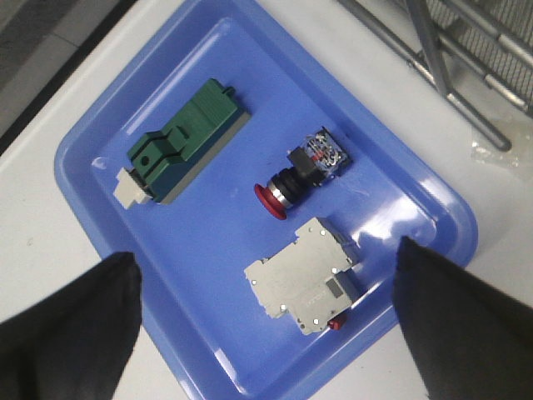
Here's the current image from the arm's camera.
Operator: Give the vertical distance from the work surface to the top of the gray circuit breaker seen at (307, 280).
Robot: about 4.2 centimeters
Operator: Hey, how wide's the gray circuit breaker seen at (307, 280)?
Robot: about 6.1 centimeters
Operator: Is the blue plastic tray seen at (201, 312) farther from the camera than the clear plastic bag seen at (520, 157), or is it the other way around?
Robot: the blue plastic tray
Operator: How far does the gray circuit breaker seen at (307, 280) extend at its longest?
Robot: about 8.7 centimeters
